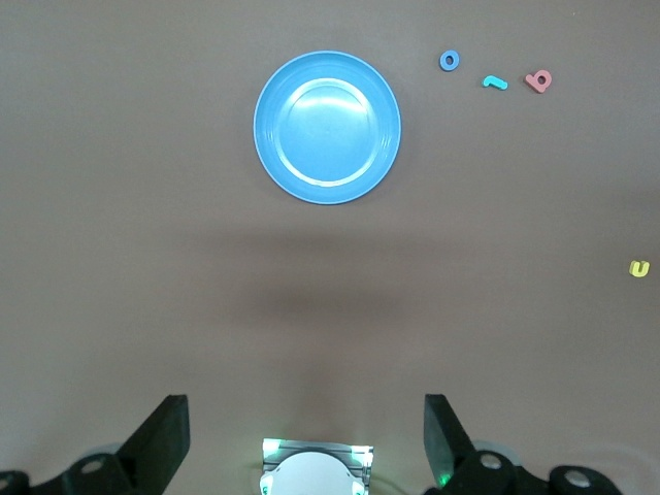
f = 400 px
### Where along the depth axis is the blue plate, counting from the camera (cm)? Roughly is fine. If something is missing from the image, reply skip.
approx. 55cm

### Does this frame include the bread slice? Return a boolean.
false

